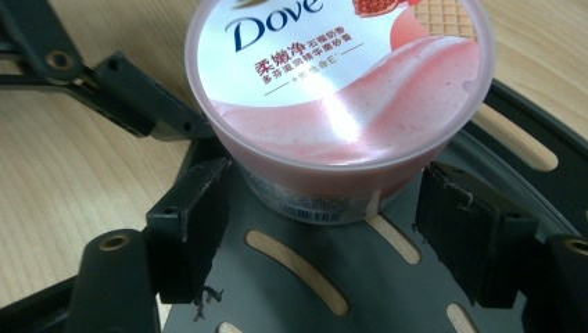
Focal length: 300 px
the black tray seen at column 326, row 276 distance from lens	13.4 cm
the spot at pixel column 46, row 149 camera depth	16.7 cm
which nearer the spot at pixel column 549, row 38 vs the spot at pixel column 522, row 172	The spot at pixel column 522, row 172
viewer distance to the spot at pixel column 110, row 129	17.1 cm
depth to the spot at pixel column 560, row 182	13.0 cm
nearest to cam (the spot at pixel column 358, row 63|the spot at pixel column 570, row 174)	The spot at pixel column 358, row 63
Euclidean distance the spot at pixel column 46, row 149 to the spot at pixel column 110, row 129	3.6 cm
